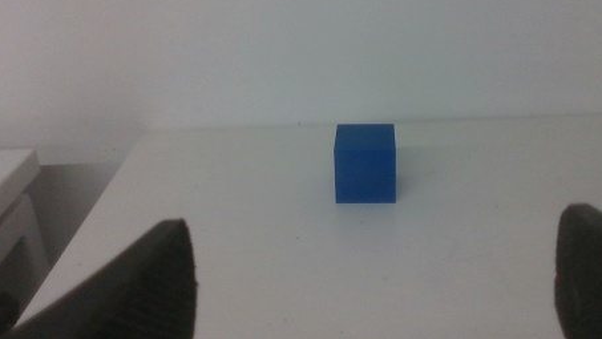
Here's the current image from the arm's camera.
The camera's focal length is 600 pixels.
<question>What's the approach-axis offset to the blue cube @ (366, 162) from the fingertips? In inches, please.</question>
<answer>Approx. 13.3 inches.</answer>
